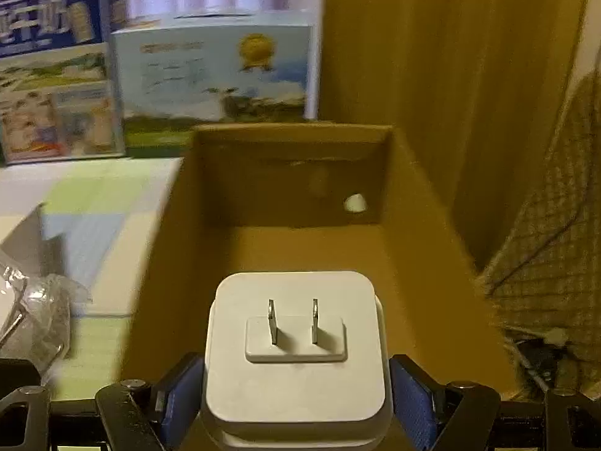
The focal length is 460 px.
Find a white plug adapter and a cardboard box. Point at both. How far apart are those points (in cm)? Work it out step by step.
White plug adapter: pixel (296, 344), depth ≈ 13.1 cm
Cardboard box: pixel (46, 41), depth ≈ 54.5 cm
Offset in the image plane ≈ 48.8 cm
Depth offset = 54.5 - 13.1 = 41.4 cm
Total distance = √(offset in the image plane² + depth offset²) = √(48.8² + 41.4²) = 64.0 cm
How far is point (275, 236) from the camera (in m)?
0.529
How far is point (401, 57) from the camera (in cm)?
73.5
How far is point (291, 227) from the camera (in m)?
0.543
